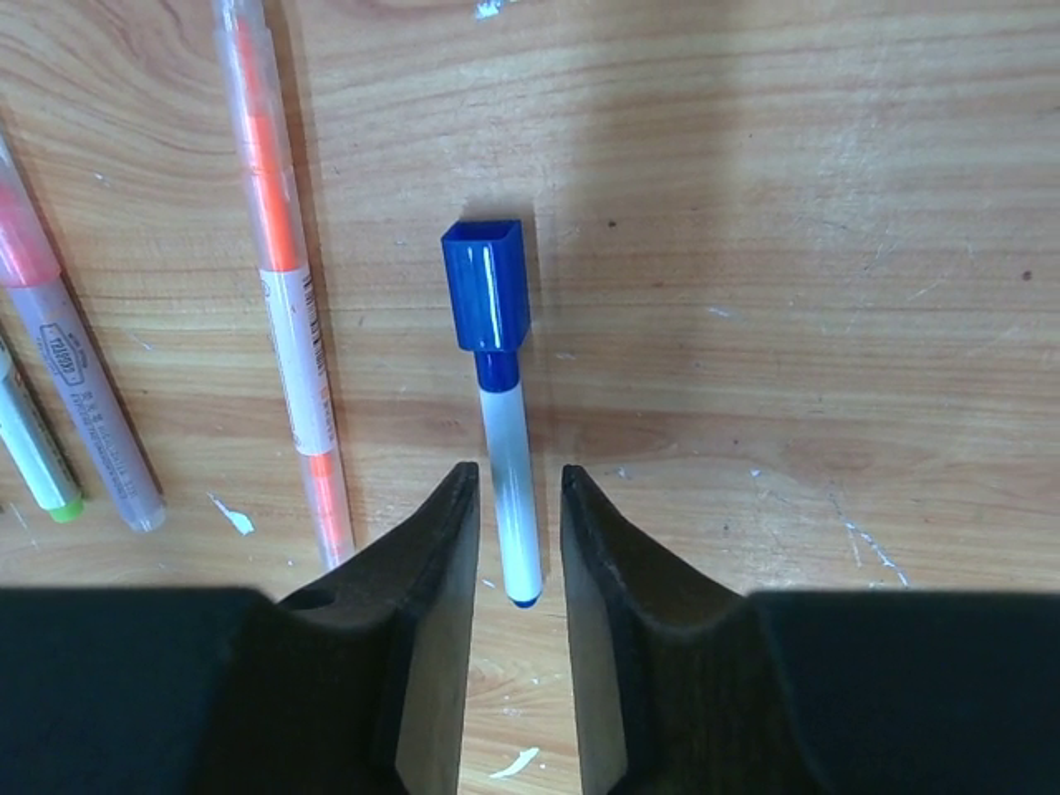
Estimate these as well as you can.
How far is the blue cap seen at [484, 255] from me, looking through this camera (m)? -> 0.114 metres
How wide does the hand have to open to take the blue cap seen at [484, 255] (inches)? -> 0.6 inches
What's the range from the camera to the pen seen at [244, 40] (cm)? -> 11.0 centimetres
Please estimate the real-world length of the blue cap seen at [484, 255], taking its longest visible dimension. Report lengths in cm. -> 3.4 centimetres
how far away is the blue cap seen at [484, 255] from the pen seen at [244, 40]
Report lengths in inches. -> 2.2 inches
